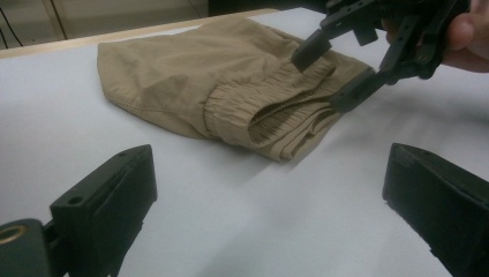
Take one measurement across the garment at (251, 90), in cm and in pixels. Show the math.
Real span ≈ 26.7 cm
Opposite edges: (121, 41), (334, 122)
Apparent span = sqrt((334 - 121)^2 + (122 - 41)^2) = 228 px
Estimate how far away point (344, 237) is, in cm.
15.8
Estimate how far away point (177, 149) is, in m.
0.209
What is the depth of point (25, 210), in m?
0.156
